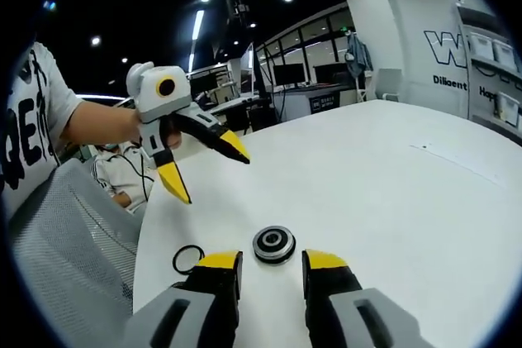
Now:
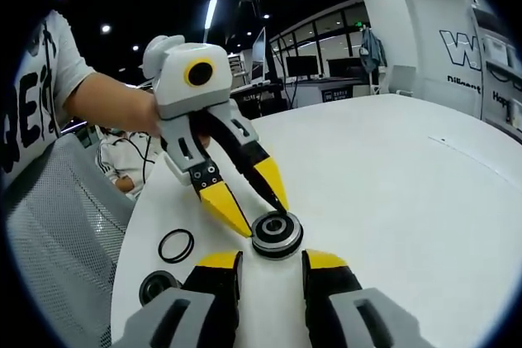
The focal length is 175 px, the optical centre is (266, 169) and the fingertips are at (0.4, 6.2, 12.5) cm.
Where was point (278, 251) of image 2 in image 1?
[276, 258]
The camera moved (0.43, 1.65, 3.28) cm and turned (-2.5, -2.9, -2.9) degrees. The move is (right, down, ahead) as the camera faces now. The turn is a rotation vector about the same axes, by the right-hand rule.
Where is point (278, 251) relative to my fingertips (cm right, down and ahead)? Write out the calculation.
Same point in image 1: (276, 258)
Lens distortion: small
With the camera's turn undone = (276, 258) rotated by (2.5, 2.9, 2.9) degrees = (280, 249)
Shift in x = 280 - 278 = 2 px, too small to triangulate
Estimated depth ≈ 12.1 cm
Right of the camera ≈ 0.9 cm
Down from the camera ≈ 6.2 cm
From the fingertips = (right, down, depth) - fingertips = (0.9, 6.2, 12.1) - (0.4, 6.2, 12.5) = (0.5, 0.0, -0.4) cm
Between the fingers? yes
